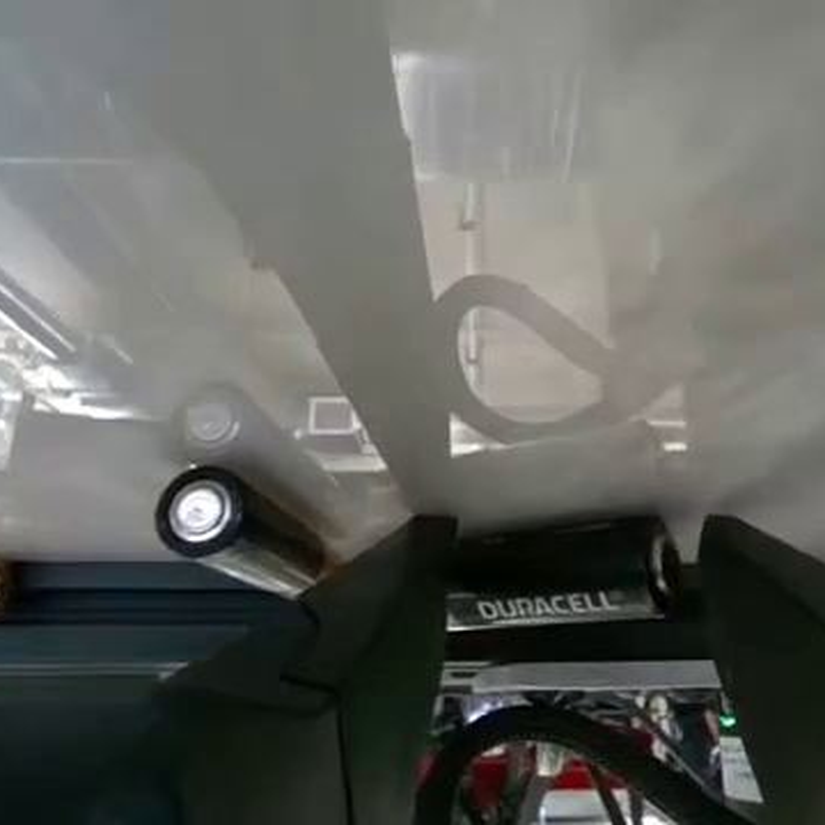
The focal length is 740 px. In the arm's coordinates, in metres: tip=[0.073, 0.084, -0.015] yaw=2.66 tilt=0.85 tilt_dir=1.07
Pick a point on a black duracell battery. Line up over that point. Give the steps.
Black duracell battery: pixel (553, 606)
Spot straight below the gripper: (575, 549)
Offset right in the picture: about -0.004 m
Offset up in the picture: about -0.003 m
Picture right, in the arm's axes = (cos(yaw), sin(yaw)) = (cos(2.66), sin(2.66)) = (-0.886, 0.463)
Picture up, in the arm's axes = (-sin(yaw), cos(yaw)) = (-0.463, -0.886)
Move = offset right * picture right + offset up * picture up = -0.004 * (-0.886, 0.463) + (-0.003) * (-0.463, -0.886) = (0.005, 0.001) m
New position = tip + move = (0.073, 0.084) + (0.005, 0.001) = (0.078, 0.085) m
Distance to move = sqrt(0.005^2 + 0.001^2) = 0.005 m
Lined up before the move (within 0.02 m)? 0.005 < 0.02, so yes
